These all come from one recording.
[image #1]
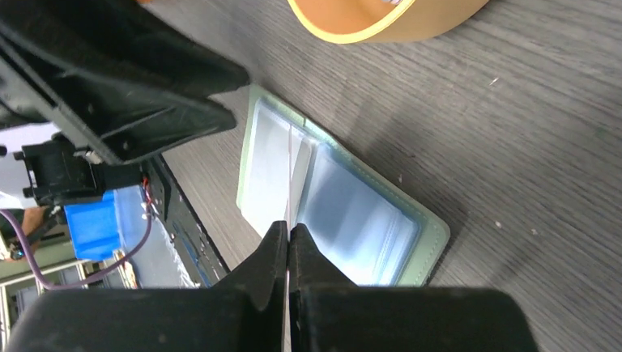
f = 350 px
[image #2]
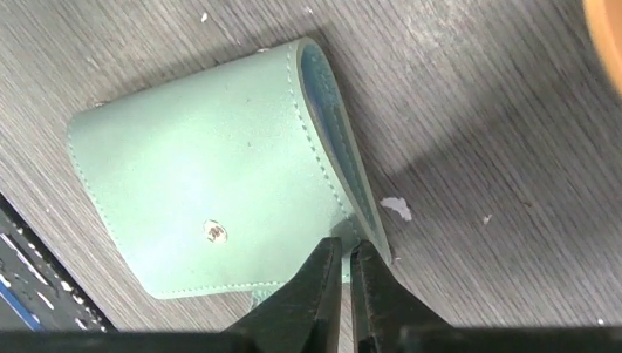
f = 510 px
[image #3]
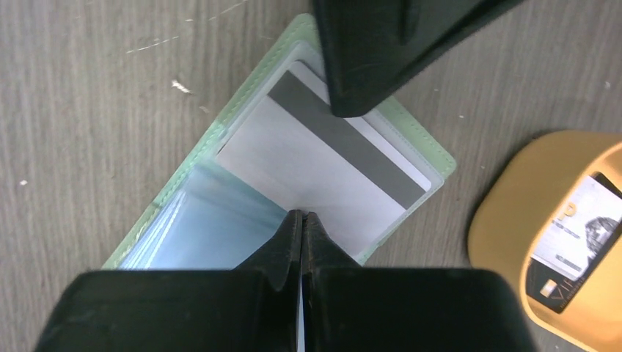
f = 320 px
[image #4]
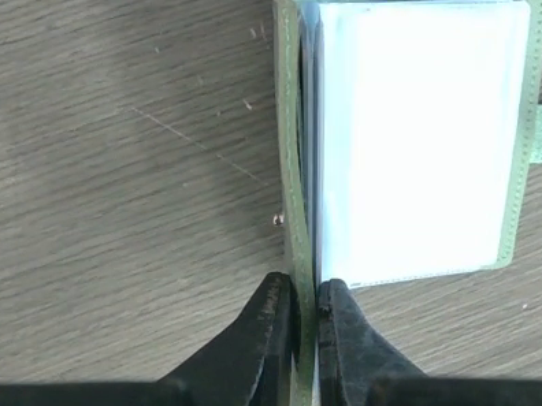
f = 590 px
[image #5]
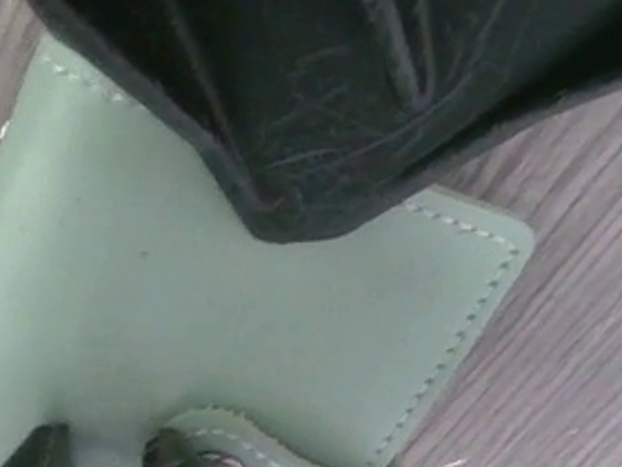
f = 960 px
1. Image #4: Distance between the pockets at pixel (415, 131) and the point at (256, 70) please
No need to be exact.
2 in
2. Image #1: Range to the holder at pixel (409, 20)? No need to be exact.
4 in
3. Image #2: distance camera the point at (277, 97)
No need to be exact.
5 in
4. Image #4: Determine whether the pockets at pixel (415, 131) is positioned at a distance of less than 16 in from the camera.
Yes
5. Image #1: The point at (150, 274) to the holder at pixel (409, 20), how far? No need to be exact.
29 in
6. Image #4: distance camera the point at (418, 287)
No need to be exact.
9 in
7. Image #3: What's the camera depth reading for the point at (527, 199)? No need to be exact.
6 in
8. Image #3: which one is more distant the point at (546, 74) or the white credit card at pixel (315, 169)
The point at (546, 74)
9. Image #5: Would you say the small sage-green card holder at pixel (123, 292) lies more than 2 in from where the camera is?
Yes
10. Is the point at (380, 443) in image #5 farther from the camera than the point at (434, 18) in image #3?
Yes
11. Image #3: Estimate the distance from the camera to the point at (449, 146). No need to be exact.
6 in
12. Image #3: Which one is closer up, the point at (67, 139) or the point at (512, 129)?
The point at (67, 139)
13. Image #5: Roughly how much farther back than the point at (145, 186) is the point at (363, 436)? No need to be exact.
1 in
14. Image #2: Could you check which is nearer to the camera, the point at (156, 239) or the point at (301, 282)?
The point at (301, 282)
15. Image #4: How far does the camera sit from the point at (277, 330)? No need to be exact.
4 in
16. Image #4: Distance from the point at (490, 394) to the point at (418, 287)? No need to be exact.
8 in
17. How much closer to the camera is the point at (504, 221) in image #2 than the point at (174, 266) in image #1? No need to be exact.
15 in
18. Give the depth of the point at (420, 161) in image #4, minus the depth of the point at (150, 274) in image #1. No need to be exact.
-20 in
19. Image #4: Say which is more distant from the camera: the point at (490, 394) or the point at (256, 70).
The point at (256, 70)
